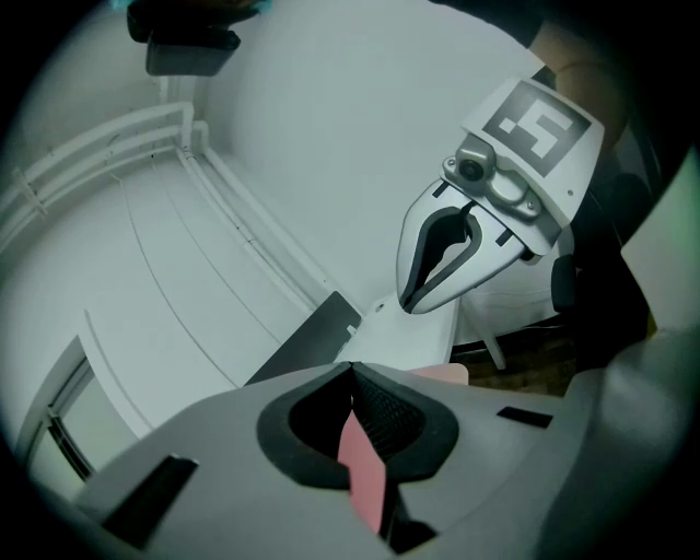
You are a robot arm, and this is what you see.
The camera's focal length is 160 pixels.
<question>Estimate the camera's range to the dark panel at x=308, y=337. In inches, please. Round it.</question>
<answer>It's 28 inches away.</answer>
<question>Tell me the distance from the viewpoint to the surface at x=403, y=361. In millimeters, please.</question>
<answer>Its depth is about 454 millimeters.</answer>
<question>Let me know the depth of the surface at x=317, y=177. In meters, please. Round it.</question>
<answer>I'd estimate 0.76 meters.</answer>
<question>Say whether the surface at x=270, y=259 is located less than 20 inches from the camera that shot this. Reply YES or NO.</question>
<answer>NO.</answer>
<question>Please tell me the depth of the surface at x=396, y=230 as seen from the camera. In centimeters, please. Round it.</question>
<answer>Roughly 72 centimeters.</answer>
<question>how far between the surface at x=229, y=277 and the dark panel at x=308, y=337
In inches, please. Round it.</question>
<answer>Just about 21 inches.</answer>
